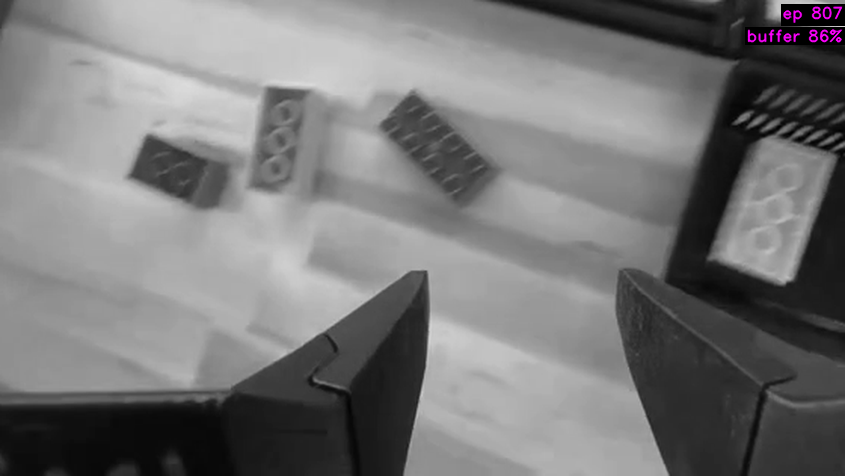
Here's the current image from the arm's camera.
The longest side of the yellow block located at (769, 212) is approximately 6.9 cm.
